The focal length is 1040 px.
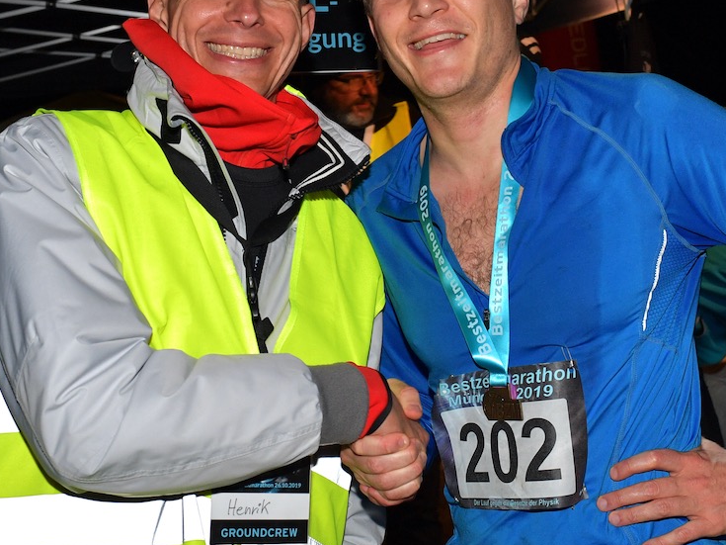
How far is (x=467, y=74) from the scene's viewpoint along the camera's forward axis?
2118 mm

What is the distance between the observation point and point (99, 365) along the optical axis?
1560 mm

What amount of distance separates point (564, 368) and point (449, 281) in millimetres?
306

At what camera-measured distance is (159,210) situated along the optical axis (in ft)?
5.97

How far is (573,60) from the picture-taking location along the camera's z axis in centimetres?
826

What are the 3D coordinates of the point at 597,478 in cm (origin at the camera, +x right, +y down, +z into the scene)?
(43, 38, 193)

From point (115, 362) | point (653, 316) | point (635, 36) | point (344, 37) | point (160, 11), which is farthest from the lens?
point (635, 36)

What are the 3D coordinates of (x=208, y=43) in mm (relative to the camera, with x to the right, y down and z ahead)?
(-327, -488, 2216)

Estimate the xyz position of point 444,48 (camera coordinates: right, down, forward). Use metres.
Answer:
(0.17, -0.46, 2.13)

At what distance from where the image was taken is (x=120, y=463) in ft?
5.09

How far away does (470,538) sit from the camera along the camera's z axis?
2.07 metres

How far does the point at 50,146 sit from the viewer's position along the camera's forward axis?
69.3 inches

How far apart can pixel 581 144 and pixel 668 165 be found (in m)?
0.18

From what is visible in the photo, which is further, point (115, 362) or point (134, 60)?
point (134, 60)

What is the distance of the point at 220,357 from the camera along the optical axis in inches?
65.1

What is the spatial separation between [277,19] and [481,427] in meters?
0.97

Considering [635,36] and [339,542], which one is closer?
[339,542]

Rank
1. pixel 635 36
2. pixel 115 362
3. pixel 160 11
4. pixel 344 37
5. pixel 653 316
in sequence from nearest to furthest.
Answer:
pixel 115 362, pixel 653 316, pixel 160 11, pixel 344 37, pixel 635 36

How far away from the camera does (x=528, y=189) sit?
205cm

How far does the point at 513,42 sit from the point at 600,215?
0.49 m

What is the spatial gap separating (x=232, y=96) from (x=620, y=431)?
95cm

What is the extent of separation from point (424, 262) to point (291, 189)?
33 centimetres

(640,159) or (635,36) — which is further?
(635,36)
